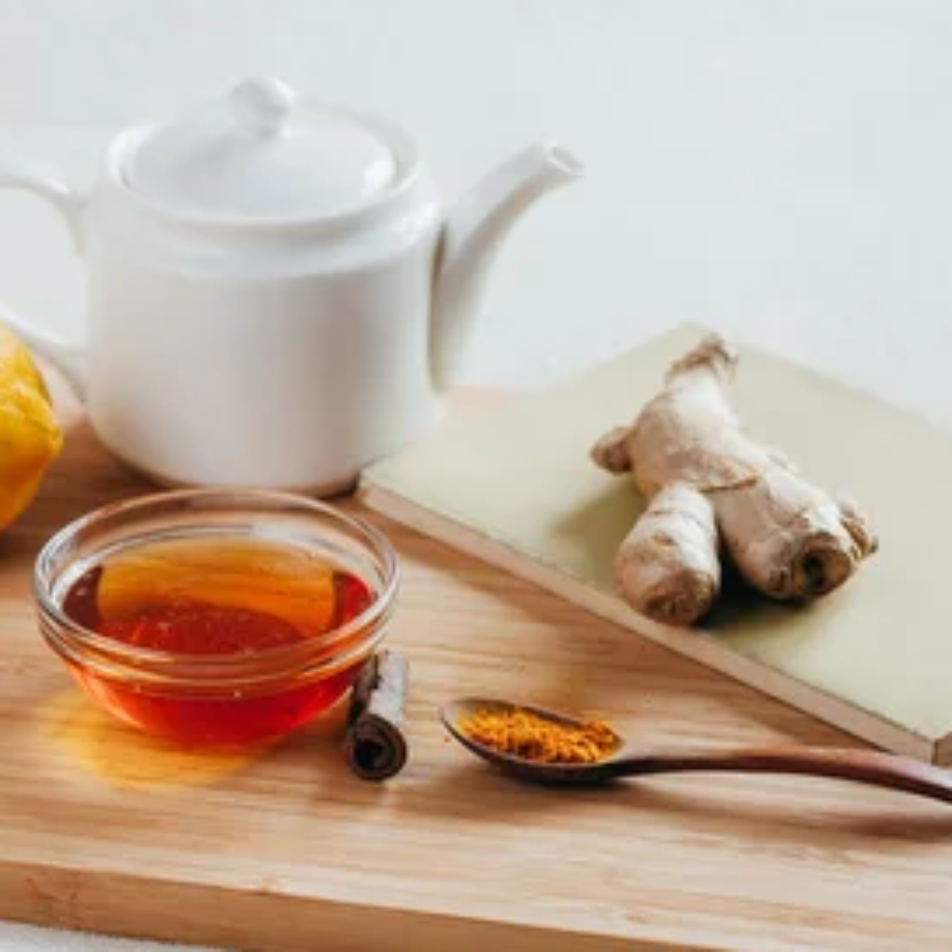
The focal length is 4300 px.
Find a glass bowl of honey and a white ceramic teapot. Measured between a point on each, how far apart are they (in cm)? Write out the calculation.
Glass bowl of honey: pixel (215, 610), depth ≈ 101.3 cm
White ceramic teapot: pixel (264, 288), depth ≈ 106.6 cm
Gap across the image ≈ 7.9 cm
Depth gap = 106.6 - 101.3 = 5.3 cm
Distance = sqrt(gap across the image^2 + depth gap^2) = sqrt(7.9^2 + 5.3^2) = 9.5 cm
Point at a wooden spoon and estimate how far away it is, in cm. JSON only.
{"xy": [733, 761], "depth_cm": 96.1}
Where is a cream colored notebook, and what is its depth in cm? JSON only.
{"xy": [915, 607], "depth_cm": 101.9}
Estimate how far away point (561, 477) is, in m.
1.09
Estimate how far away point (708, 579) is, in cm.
101.0
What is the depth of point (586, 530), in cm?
106.2
